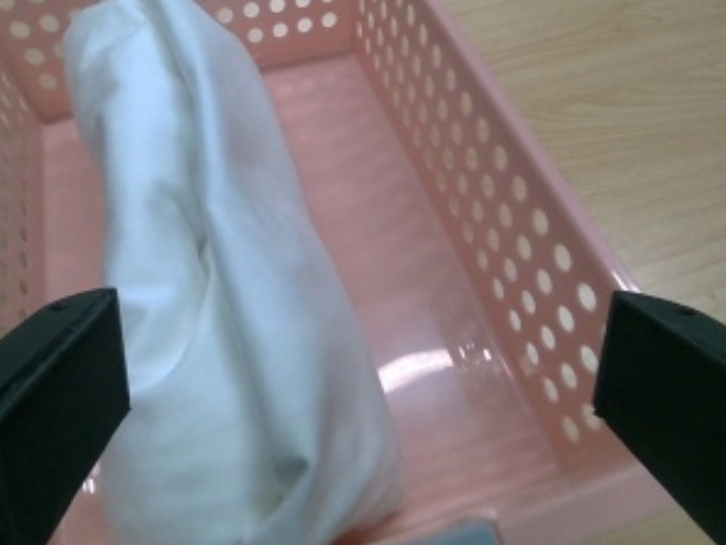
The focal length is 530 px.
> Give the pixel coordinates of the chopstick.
No chopstick in view, so I can't say.
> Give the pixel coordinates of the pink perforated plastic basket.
517,243
